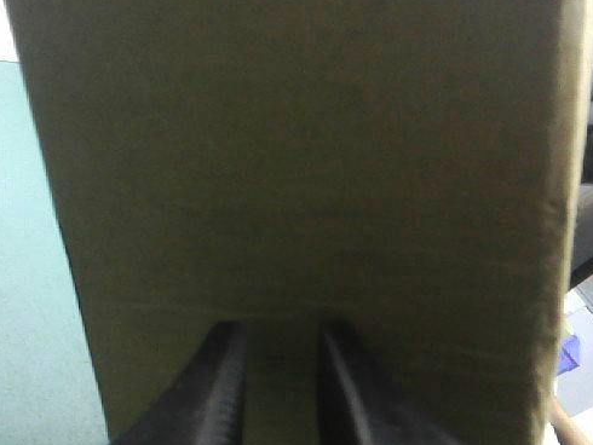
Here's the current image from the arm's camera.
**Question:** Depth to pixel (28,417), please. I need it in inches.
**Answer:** 16.1 in

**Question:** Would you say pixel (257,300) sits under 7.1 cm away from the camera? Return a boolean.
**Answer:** false

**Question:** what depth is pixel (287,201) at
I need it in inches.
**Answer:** 4.2 in

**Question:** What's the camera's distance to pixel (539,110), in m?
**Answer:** 0.091 m

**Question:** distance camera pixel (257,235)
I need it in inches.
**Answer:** 4.3 in

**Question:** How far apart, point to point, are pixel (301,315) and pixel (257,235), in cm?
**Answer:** 1.8 cm

